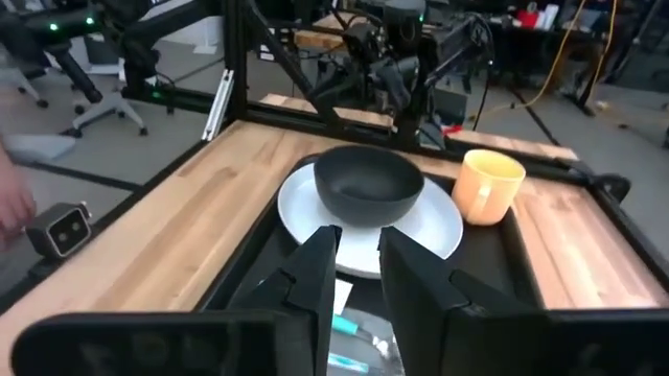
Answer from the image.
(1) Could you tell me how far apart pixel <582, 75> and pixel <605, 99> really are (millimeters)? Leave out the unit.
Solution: 549
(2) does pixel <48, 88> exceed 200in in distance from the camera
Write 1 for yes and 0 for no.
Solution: 0
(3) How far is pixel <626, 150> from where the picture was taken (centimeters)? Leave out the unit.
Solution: 301.8
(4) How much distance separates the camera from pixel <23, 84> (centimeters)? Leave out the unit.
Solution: 290.5
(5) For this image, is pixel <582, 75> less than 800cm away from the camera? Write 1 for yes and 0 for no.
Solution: 1
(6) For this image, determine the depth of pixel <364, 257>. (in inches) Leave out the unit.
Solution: 16.9
